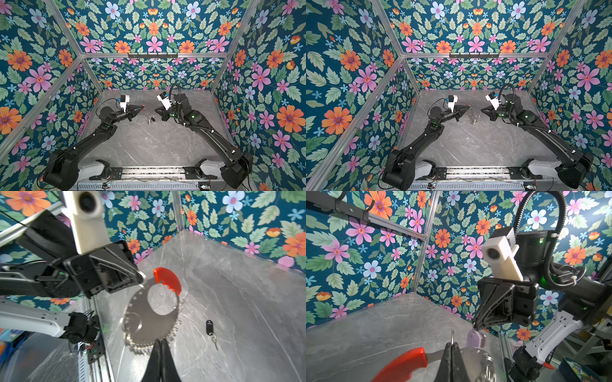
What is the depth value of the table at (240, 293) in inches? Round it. Around 16 inches
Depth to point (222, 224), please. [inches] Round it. Around 21 inches
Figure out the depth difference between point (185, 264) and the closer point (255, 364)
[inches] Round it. Around 11 inches
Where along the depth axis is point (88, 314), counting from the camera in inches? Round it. Around 22 inches
